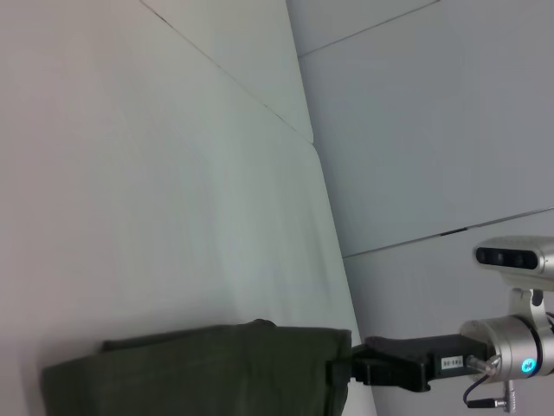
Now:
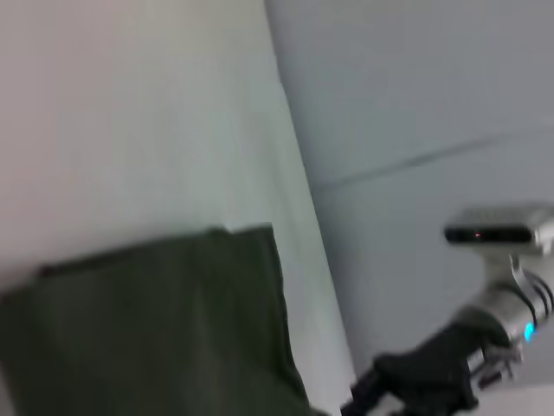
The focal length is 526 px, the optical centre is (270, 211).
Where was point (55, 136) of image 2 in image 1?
[103, 207]
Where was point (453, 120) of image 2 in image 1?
[485, 183]
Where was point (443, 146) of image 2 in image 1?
[475, 209]
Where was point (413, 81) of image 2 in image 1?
[444, 145]
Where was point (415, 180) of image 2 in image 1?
[446, 242]
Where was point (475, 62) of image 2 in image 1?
[507, 128]
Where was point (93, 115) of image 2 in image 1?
[138, 185]
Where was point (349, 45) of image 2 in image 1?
[381, 108]
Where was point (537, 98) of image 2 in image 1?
out of view
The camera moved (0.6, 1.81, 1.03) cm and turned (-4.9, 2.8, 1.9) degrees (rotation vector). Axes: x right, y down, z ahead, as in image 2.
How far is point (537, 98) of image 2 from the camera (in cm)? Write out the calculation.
In image 1: out of view, so can't triangulate
Depth ≈ 77.9 cm
